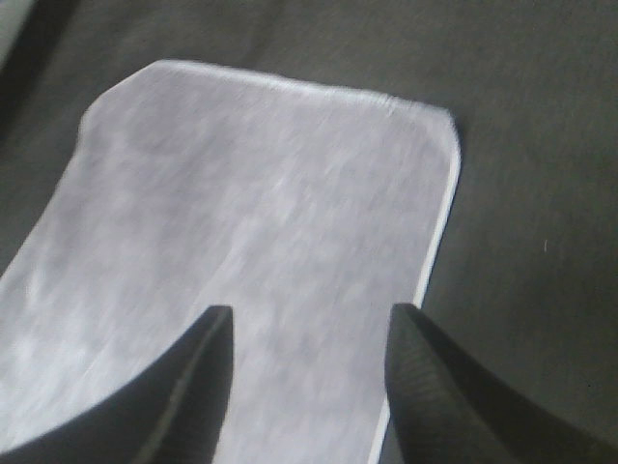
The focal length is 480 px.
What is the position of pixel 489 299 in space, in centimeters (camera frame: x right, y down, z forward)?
(10.8, 5.1, 29.3)

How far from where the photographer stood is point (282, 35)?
35.4 centimetres

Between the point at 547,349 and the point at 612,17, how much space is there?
206mm

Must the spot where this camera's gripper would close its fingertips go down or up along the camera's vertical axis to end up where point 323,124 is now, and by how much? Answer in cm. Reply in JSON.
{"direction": "up", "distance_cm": 9.4}

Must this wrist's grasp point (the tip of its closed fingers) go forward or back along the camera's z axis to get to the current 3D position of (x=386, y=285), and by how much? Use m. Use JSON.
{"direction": "forward", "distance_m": 0.187}

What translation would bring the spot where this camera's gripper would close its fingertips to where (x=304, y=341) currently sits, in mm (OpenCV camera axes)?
(-3, 52, 196)

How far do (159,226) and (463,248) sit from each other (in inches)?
8.41

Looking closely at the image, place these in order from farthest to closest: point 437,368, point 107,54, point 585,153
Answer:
point 107,54, point 585,153, point 437,368

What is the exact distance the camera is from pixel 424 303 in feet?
0.989

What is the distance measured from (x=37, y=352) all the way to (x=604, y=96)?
0.429m

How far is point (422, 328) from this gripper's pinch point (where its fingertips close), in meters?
0.031

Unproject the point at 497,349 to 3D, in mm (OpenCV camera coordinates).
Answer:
(111, 79, 287)

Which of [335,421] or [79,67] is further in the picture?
[79,67]

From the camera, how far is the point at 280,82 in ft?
1.145

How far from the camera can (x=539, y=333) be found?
28.3cm

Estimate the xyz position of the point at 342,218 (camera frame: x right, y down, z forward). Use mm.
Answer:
(22, 3, 322)

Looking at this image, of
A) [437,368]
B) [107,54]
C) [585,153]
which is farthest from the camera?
[107,54]

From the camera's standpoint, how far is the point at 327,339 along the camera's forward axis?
312mm

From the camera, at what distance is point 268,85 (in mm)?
351

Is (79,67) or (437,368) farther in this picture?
(79,67)

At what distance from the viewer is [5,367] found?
0.375 meters

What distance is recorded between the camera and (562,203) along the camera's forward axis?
291mm

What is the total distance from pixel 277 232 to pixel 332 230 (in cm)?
3.9

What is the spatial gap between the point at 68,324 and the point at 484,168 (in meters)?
0.317

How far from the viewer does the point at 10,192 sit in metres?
0.399

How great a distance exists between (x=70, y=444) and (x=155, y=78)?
13.84 inches

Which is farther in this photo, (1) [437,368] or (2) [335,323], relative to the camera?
(2) [335,323]
